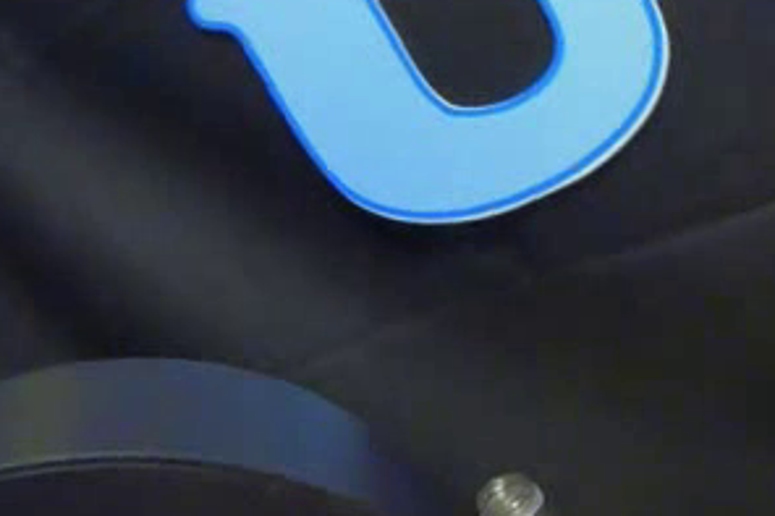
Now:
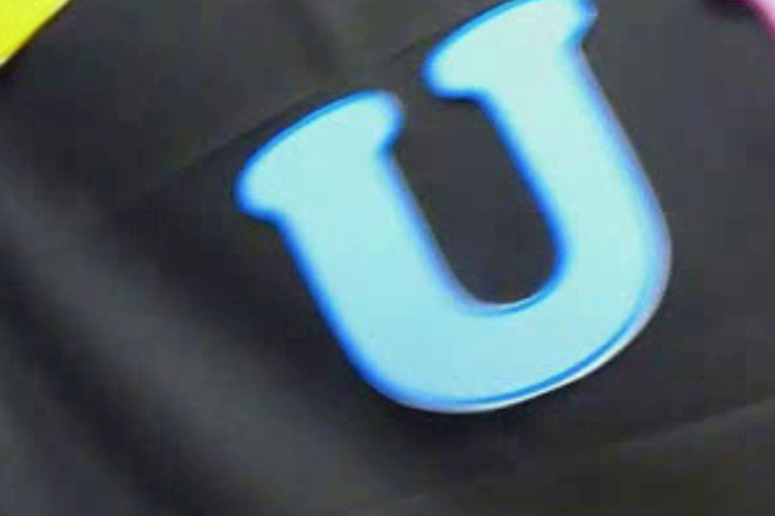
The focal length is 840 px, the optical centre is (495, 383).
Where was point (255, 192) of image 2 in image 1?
[206, 5]
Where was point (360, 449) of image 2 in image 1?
[331, 278]
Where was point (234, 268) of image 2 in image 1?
[182, 90]
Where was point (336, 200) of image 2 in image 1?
[299, 5]
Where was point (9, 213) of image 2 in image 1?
out of view
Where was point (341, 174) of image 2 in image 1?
out of view
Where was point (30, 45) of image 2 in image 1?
out of view
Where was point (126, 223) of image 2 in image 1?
[60, 61]
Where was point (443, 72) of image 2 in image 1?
out of view
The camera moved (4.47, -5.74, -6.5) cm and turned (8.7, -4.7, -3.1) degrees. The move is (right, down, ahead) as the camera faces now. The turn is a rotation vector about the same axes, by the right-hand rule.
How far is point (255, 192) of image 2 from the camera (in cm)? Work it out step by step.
Same point in image 1: (206, 5)
Lens distortion: too large to triangulate
Depth ≈ 65.5 cm
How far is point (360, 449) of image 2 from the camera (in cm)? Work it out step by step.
Same point in image 1: (331, 278)
Lens distortion: too large to triangulate
Depth ≈ 70.3 cm
